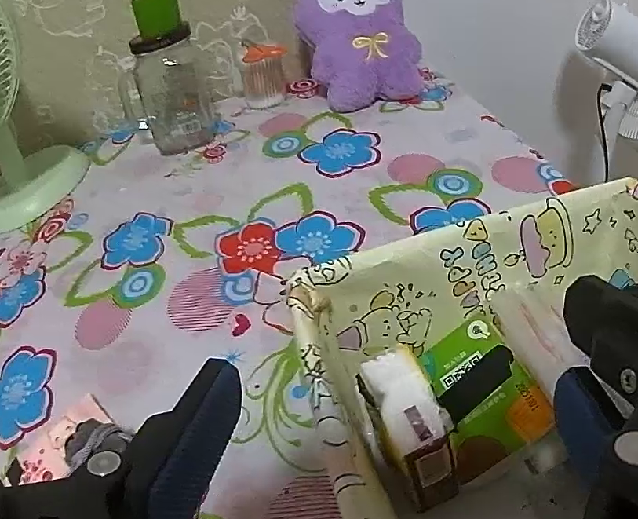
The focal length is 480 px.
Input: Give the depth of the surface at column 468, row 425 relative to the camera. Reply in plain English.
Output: The depth is 20 cm.
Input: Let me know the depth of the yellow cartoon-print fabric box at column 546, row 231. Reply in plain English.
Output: Roughly 22 cm from the viewpoint.
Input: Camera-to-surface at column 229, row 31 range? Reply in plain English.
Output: Estimated at 60 cm.
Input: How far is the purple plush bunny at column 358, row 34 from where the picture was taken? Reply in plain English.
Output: Close to 51 cm.
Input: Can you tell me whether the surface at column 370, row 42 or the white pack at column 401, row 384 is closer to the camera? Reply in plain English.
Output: Looks like the white pack at column 401, row 384.
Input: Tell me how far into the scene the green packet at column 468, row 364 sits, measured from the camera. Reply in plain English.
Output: About 22 cm from the camera.
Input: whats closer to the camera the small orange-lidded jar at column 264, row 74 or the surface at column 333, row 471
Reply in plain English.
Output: It looks like the surface at column 333, row 471 is nearer.
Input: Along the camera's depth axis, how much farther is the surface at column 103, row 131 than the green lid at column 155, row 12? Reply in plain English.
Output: 19 cm.
